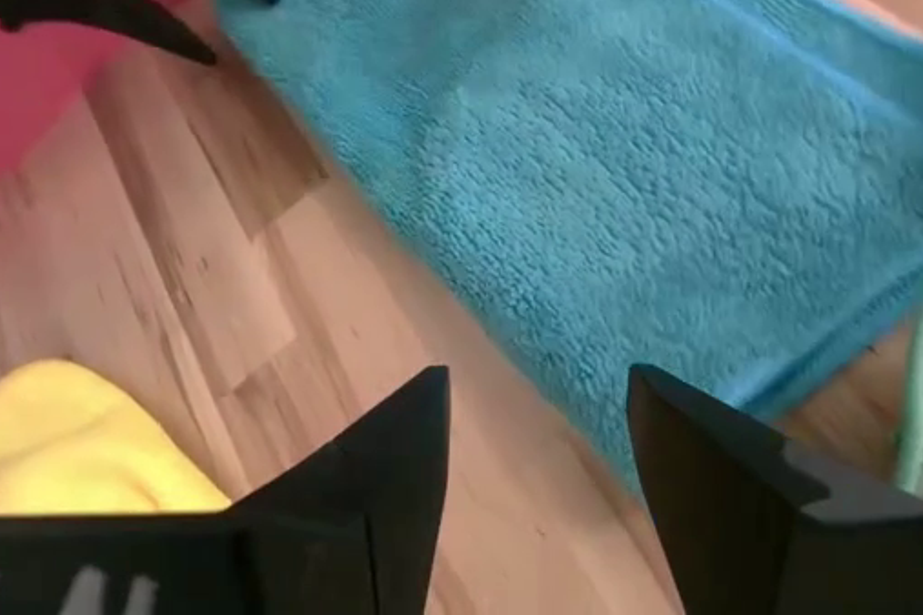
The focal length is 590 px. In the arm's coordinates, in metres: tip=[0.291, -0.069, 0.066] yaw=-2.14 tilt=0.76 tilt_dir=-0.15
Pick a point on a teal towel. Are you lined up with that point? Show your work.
Teal towel: at (683, 166)
Where the gripper would land if lowered vertically: (613, 426)
Offset right in the image: about 0.028 m
Offset up in the image: about 0.081 m
Image right, in the arm's axes = (cos(yaw), sin(yaw)) = (cos(-2.14), sin(-2.14)) = (-0.539, -0.842)
Image up, in the arm's axes = (-sin(yaw), cos(yaw)) = (0.842, -0.539)
Move = offset right * image right + offset up * image up = 0.028 * (-0.539, -0.842) + 0.081 * (0.842, -0.539) = (0.053, -0.067) m
Goal = tip + move = (0.291, -0.069) + (0.053, -0.067) = (0.344, -0.136) m
Length of the move = sqrt(0.053^2 + (-0.067)^2) = 0.085 m
Lined up (within 0.02 m)? 0.085 >= 0.02, so no
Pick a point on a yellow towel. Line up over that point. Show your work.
Yellow towel: at (55, 450)
Where the gripper would land if lowered vertically: (613, 426)
Offset right in the image: about -0.198 m
Offset up in the image: about -0.007 m
Image right, in the arm's axes = (cos(yaw), sin(yaw)) = (cos(-2.14), sin(-2.14)) = (-0.539, -0.842)
Image up, in the arm's axes = (-sin(yaw), cos(yaw)) = (0.842, -0.539)
Move = offset right * image right + offset up * image up = -0.198 * (-0.539, -0.842) + (-0.007) * (0.842, -0.539) = (0.101, 0.170) m
Goal = tip + move = (0.291, -0.069) + (0.101, 0.170) = (0.392, 0.101) m
Length of the move = sqrt(0.101^2 + 0.170^2) = 0.198 m
Lined up before moving (within 0.02 m)? 0.198 >= 0.02, so no
